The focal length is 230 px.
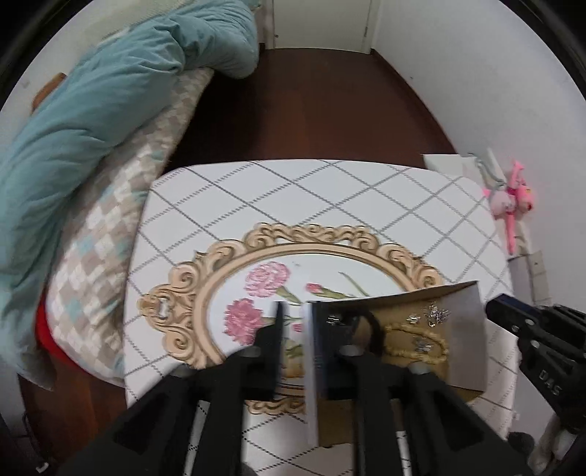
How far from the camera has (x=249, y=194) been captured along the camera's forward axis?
0.276m

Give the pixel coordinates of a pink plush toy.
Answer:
(513, 197)

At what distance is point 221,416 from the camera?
50 millimetres

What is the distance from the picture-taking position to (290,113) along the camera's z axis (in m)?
0.987

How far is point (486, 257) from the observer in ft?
0.822

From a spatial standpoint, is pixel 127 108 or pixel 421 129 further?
pixel 421 129

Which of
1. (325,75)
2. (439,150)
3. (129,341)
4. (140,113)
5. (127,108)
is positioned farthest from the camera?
(325,75)

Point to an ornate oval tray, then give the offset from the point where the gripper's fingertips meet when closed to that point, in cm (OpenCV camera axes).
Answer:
(227, 257), offset (-7.7, -2.5, 11.6)

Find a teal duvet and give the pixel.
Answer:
(91, 110)

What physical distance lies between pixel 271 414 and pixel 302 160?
31.6 centimetres

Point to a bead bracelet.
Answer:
(421, 331)

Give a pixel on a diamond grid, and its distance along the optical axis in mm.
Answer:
(329,190), 280 mm

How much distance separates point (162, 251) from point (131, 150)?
0.219m

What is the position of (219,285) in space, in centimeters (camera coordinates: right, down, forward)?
(-8.3, 4.0, 23.5)

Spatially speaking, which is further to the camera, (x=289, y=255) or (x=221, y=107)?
(x=221, y=107)

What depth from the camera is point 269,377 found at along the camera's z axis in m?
0.074

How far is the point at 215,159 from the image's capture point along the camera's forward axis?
0.869 meters

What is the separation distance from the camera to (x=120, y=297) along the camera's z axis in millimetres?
241

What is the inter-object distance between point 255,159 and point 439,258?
0.813 m

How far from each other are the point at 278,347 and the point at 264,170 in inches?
9.91

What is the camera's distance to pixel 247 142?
90.6cm

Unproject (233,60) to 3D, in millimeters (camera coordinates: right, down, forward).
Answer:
(-207, -636, 541)

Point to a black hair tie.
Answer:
(373, 322)
